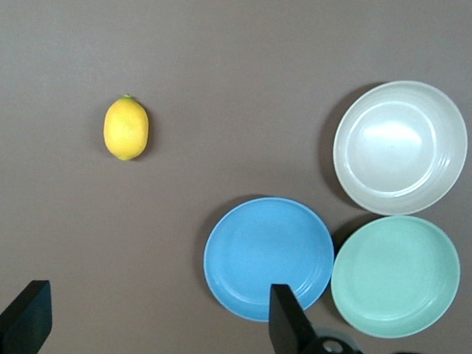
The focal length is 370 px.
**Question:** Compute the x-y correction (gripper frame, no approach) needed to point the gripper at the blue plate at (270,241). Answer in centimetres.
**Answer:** right by 14.3, down by 9.8

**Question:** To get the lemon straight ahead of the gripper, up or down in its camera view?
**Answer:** up

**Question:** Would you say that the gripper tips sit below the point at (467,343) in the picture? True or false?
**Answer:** false

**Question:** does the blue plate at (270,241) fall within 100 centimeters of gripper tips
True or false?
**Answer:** true

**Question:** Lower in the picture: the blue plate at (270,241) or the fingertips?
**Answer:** the fingertips

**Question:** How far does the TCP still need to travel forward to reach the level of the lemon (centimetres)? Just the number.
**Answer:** 35.0

